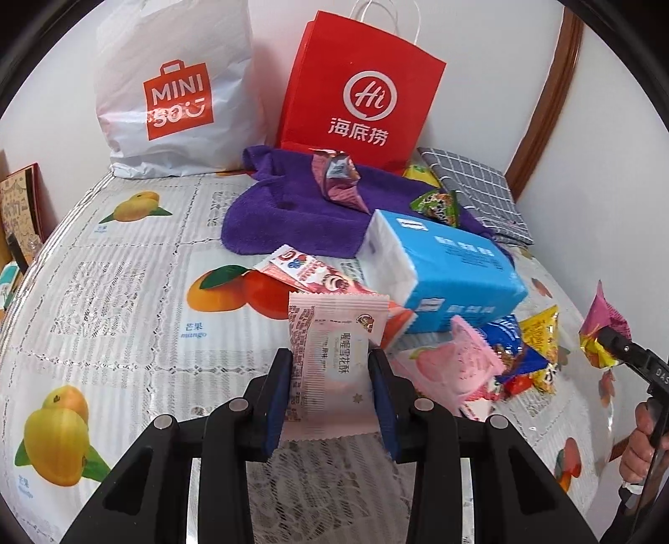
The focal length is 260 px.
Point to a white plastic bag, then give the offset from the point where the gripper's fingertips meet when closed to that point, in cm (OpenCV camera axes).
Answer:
[175, 96], offset (-18.7, -27.0, 7.2)

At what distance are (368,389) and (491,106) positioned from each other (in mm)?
729

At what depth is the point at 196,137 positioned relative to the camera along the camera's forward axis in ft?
0.820

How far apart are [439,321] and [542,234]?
2.237 ft

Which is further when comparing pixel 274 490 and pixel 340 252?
pixel 340 252

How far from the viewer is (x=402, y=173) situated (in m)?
0.422

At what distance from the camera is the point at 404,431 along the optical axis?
66 millimetres

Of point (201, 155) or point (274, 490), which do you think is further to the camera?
point (201, 155)

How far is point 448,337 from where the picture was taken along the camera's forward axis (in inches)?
7.88

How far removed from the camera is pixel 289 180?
1.088 ft

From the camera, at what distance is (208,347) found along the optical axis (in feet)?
0.456

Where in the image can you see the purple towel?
[284,209]

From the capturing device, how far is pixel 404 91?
11.68 inches

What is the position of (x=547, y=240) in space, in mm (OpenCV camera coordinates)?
(635, -147, 542)

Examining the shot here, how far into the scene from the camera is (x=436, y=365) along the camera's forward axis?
0.419ft

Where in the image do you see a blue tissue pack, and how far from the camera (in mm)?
(452,268), 169 mm

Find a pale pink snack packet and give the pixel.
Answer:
[334,334]

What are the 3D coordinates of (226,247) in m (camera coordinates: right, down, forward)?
(-0.084, -0.036, 0.197)

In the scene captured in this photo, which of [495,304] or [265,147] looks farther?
[265,147]

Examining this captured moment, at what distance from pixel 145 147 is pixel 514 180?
89.5 centimetres

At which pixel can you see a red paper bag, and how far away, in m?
(359,92), 0.291 m

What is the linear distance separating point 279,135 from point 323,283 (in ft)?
1.017

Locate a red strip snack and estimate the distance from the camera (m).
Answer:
(309, 272), 0.185 m
